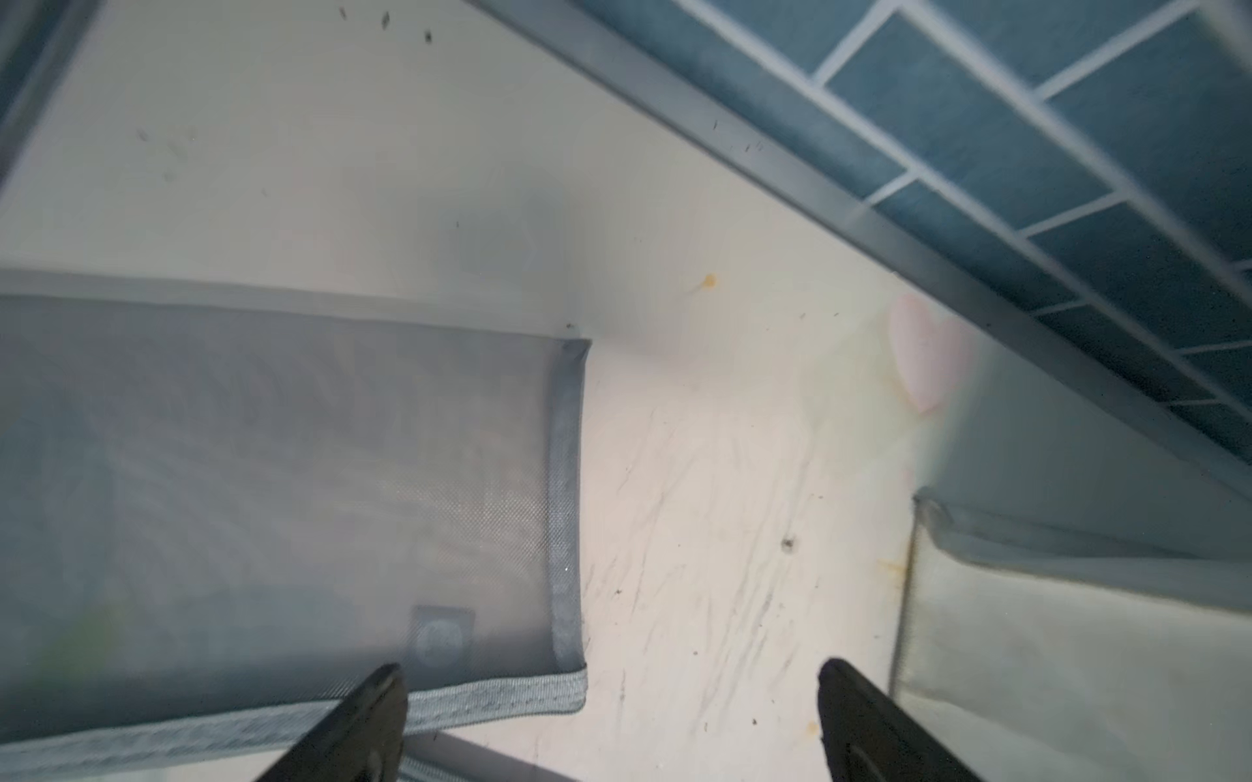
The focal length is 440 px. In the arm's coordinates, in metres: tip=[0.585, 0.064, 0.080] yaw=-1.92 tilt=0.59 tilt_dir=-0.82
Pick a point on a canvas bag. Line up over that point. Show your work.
Canvas bag: at (1084, 644)
Where the gripper would land: (560, 571)
Gap right in the picture ≈ 0.172 m
Gap up in the picture ≈ -0.022 m
Picture right, in the arm's axes = (cos(yaw), sin(yaw)) = (cos(-1.92), sin(-1.92)) = (-0.342, -0.940)
Picture up, in the arm's axes = (-sin(yaw), cos(yaw)) = (0.940, -0.342)
Move = gap right × picture right + gap up × picture up = 0.172 × (-0.342, -0.940) + (-0.022) × (0.940, -0.342) = (-0.080, -0.154) m
New position = tip + move = (0.585, 0.064) + (-0.080, -0.154) = (0.505, -0.090) m
Length of the move = √((-0.080)² + (-0.154)²) = 0.174 m
Lined up before moving (within 0.02 m)? 0.174 ≥ 0.02, so no
